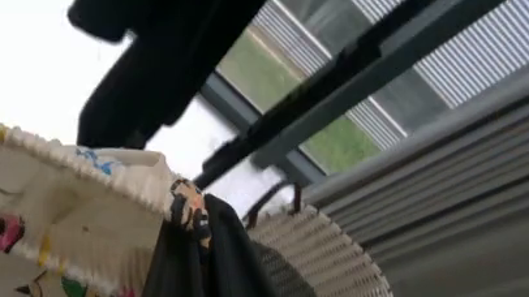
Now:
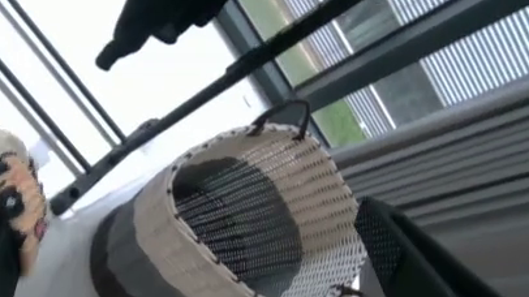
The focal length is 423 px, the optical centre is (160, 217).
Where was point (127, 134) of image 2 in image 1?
hidden
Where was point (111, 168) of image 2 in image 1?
hidden
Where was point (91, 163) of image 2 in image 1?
hidden
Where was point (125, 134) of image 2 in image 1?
hidden
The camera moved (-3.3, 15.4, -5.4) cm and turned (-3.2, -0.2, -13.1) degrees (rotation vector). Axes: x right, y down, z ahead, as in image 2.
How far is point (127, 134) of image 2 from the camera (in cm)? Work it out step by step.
Match in image 1: hidden, so can't triangulate
Estimated depth ≈ 113.8 cm
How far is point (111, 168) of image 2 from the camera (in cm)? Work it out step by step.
Match in image 1: hidden, so can't triangulate
Estimated depth ≈ 108.4 cm
